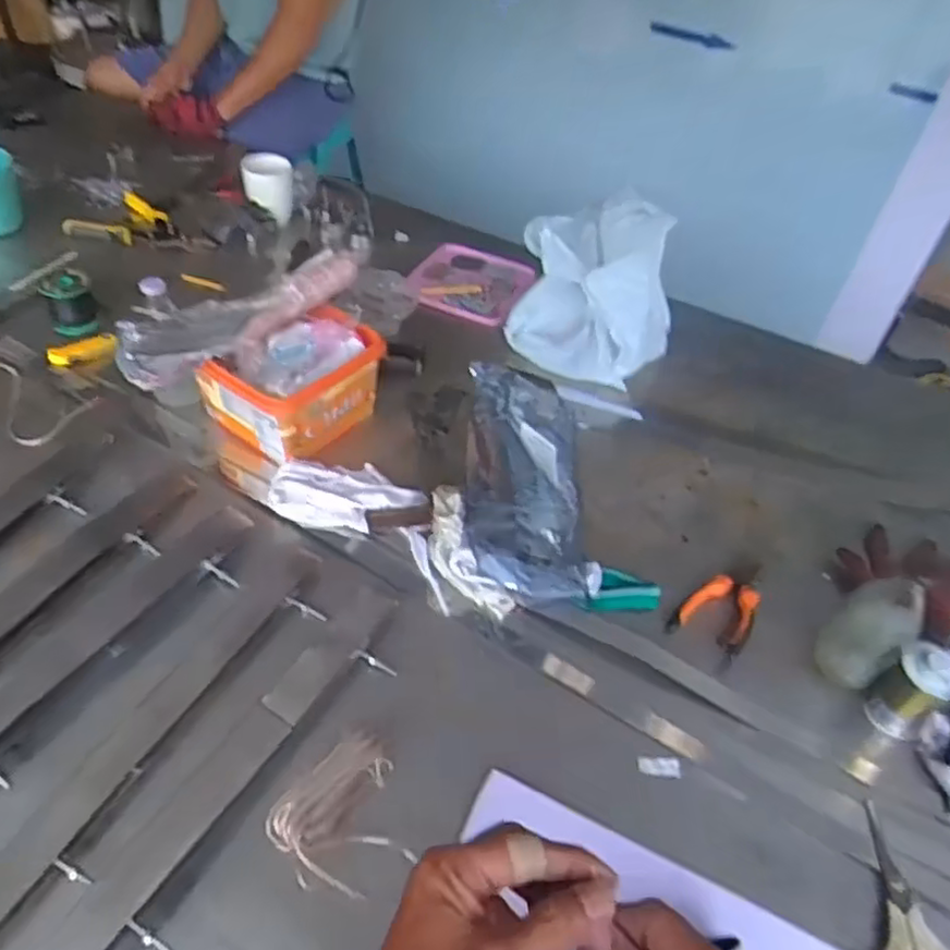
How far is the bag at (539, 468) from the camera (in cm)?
89.7
